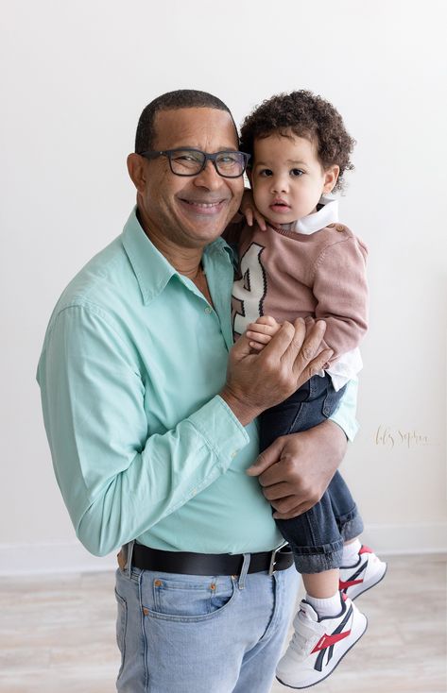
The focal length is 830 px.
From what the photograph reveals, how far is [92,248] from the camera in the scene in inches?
128

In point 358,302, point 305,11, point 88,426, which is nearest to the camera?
point 88,426

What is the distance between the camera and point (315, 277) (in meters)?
1.59

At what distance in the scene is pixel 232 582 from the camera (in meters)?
1.45

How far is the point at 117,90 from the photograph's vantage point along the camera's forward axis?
316cm

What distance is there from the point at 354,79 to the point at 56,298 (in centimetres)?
146

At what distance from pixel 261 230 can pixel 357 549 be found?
747 mm

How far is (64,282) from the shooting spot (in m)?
3.26

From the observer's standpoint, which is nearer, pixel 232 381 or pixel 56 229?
pixel 232 381

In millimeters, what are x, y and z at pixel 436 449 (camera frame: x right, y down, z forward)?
(918, 447, 3588)

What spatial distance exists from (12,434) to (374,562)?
1.90 meters

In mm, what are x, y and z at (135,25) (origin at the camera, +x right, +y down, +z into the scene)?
(-330, -1209, 3121)

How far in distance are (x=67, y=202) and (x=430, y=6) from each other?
1616 mm

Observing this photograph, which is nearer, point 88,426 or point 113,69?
point 88,426

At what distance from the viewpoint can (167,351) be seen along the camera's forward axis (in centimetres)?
139

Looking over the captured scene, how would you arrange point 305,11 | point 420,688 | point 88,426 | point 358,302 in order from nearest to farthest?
point 88,426, point 358,302, point 420,688, point 305,11

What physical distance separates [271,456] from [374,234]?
6.93 feet

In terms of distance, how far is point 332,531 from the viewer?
5.28 ft

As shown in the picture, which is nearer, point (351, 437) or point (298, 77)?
point (351, 437)

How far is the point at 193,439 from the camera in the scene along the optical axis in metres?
1.32

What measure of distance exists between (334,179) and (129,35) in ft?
5.60

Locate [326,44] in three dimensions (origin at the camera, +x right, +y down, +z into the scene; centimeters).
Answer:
(40, -117, 323)

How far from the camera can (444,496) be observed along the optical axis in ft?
12.0
